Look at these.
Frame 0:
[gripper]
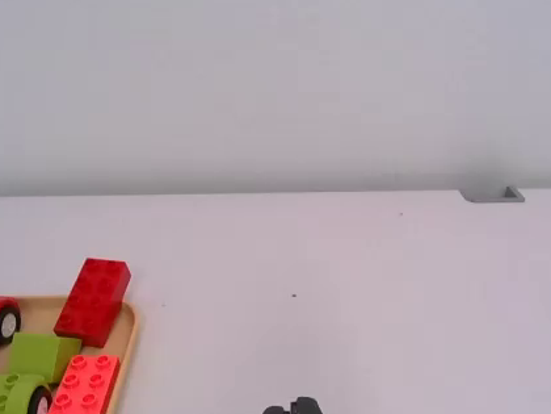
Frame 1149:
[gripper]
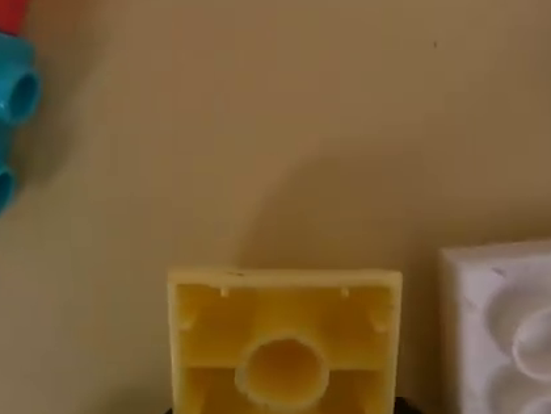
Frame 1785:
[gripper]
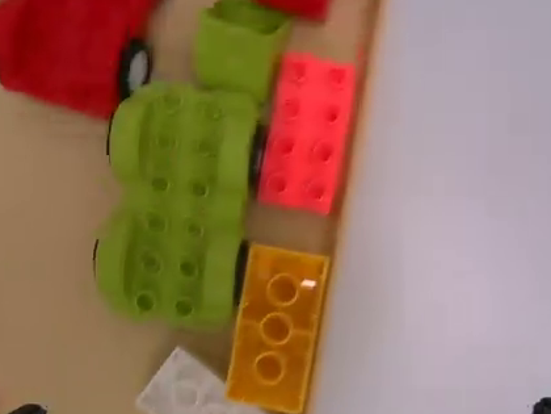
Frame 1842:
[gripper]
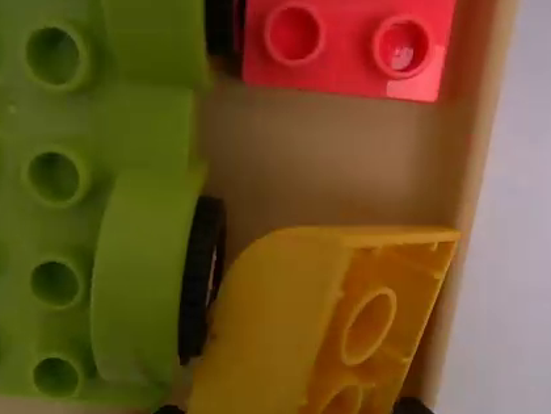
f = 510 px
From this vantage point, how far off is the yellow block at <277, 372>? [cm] 6.6 centimeters
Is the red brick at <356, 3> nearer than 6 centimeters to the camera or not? no
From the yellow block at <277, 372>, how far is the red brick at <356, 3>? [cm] 5.3 centimeters
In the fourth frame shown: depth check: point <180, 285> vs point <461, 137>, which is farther point <461, 137>
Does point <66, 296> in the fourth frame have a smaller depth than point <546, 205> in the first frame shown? yes
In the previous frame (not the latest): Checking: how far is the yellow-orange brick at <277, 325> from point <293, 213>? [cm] 5.0 centimeters
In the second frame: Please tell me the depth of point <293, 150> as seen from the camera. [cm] 9.0 centimeters
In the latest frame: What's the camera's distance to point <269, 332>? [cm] 6.7 centimeters
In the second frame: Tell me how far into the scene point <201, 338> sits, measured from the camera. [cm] 7.6 centimeters
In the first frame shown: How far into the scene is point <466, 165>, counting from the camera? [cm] 58.0 centimeters
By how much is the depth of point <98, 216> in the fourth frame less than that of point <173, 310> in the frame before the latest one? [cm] 12.9 centimeters
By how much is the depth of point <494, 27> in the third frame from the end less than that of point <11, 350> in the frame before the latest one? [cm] 14.9 centimeters
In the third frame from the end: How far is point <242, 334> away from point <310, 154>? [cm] 3.3 centimeters
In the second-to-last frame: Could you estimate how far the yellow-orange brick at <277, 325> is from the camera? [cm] 20.1 centimeters
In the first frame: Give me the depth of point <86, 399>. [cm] 30.2 centimeters
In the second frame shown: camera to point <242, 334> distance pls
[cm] 7.6 centimeters
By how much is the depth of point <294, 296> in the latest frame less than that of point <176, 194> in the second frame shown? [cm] 2.7 centimeters
